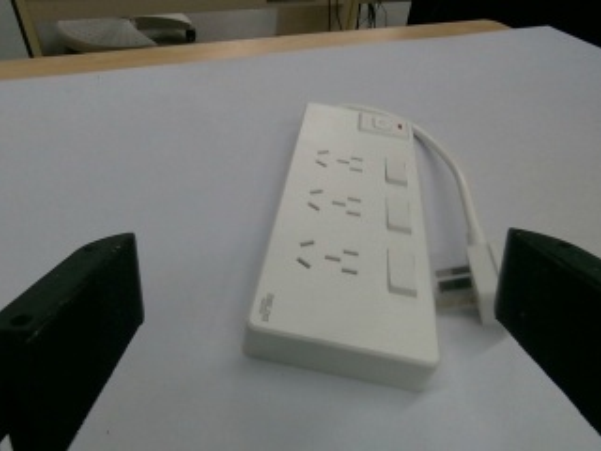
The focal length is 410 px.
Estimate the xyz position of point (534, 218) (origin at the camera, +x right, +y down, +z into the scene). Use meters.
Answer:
(0.166, -0.005, 0.299)

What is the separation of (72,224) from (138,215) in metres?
0.038

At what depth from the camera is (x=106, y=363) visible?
8.0cm

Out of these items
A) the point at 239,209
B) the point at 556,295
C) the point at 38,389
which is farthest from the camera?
the point at 239,209

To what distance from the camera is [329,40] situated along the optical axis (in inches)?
21.68

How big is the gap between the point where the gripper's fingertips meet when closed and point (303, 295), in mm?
84

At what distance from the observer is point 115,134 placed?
0.306 m

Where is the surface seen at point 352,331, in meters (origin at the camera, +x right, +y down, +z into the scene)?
(0.023, 0.047, 0.183)

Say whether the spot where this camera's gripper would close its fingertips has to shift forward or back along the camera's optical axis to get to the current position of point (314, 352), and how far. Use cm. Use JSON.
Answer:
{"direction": "forward", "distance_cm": 7.0}

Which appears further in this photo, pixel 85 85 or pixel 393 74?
pixel 393 74

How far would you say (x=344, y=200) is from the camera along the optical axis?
0.246 metres

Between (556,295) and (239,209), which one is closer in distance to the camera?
(556,295)

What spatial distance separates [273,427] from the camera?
171 millimetres

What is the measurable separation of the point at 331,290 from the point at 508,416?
0.320 ft

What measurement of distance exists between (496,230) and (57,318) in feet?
0.919

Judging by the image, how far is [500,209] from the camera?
0.992 feet

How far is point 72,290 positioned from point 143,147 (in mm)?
250

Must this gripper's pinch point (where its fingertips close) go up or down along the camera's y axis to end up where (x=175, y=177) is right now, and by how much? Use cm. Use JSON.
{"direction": "up", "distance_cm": 4.1}

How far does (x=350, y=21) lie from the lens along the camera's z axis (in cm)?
163.2

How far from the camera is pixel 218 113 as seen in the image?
34.6 cm

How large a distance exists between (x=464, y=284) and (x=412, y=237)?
0.038 metres

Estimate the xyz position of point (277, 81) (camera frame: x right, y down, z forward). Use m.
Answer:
(-0.024, -0.142, 0.403)

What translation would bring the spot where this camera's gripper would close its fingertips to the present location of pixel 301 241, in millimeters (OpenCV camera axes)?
(-3, 1, 104)

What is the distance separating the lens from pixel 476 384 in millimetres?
200

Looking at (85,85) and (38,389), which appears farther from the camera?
(85,85)

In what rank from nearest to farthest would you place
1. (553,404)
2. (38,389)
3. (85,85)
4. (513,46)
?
(38,389) < (553,404) < (85,85) < (513,46)

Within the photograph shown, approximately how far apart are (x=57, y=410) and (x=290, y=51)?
1.658 feet
